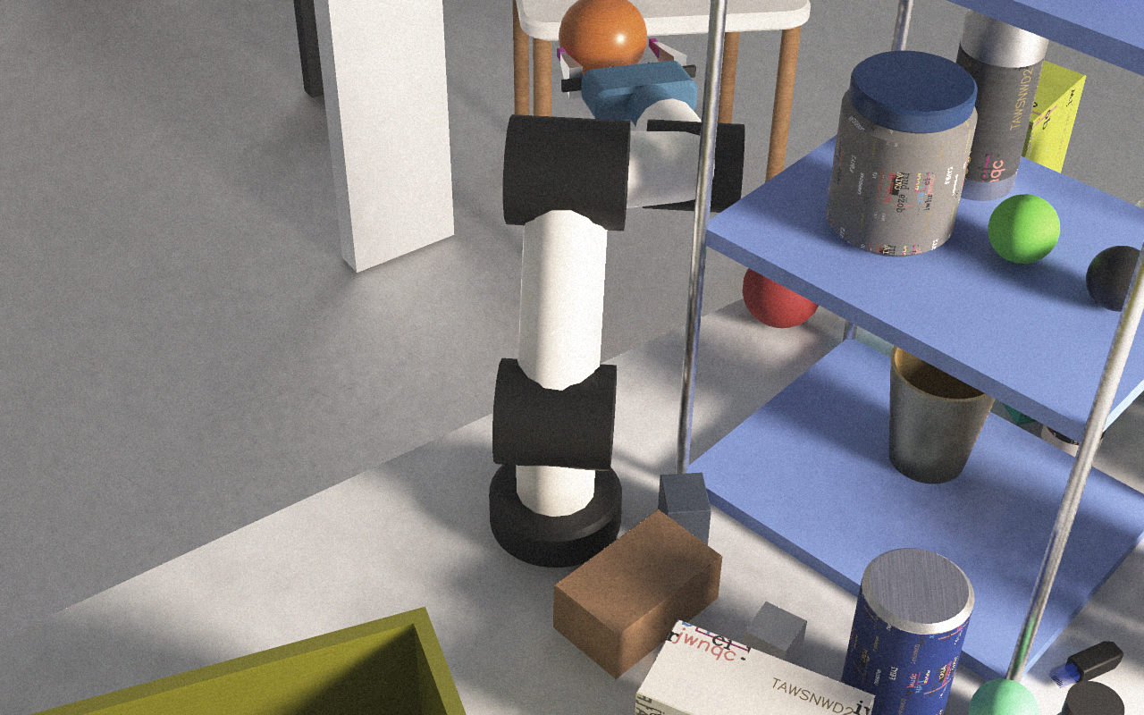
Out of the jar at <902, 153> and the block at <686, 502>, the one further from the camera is the block.
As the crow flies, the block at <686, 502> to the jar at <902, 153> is 30 cm.
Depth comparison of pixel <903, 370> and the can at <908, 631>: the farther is pixel <903, 370>.
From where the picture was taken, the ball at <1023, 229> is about 92 cm away.
